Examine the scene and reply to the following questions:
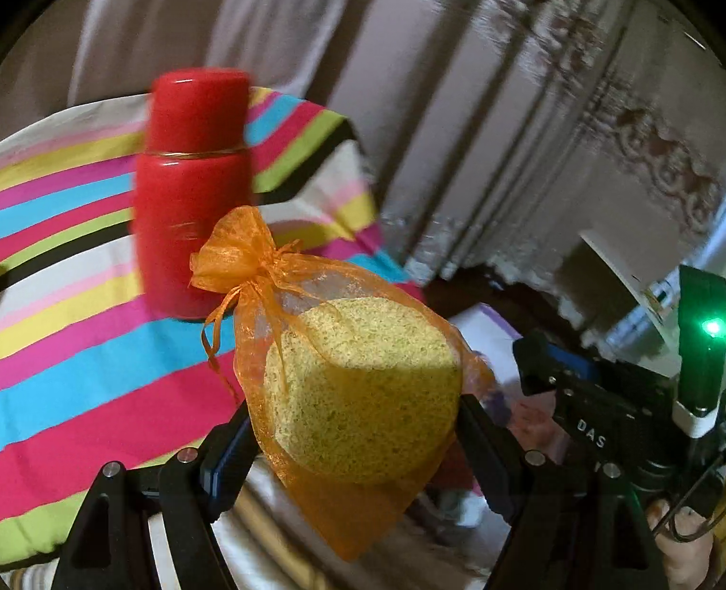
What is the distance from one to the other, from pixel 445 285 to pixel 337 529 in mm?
1597

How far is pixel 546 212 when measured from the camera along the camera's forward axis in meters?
1.382

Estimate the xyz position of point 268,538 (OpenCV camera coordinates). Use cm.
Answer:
(-5.6, 14.1, 12.2)

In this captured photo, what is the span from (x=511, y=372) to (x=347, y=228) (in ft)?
1.134

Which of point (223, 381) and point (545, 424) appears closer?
point (223, 381)

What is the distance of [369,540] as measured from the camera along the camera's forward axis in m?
0.085

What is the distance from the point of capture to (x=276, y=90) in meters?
0.508

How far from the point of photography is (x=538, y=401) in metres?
0.392

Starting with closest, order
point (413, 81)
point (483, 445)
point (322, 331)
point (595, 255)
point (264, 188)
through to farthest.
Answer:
point (483, 445)
point (322, 331)
point (264, 188)
point (413, 81)
point (595, 255)

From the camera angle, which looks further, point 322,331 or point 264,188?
point 264,188

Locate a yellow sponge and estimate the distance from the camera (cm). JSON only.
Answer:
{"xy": [361, 393], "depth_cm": 9.9}

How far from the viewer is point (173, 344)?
0.239 m

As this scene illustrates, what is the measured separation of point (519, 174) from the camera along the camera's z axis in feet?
3.516

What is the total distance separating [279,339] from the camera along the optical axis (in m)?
0.104

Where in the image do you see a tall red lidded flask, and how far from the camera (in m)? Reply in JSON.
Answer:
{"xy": [194, 187], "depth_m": 0.180}

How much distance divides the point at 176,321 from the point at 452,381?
269 millimetres

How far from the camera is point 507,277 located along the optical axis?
1713mm

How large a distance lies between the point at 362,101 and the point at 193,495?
71.4 centimetres

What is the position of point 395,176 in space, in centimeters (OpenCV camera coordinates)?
(9.9, -36.2, 84.1)
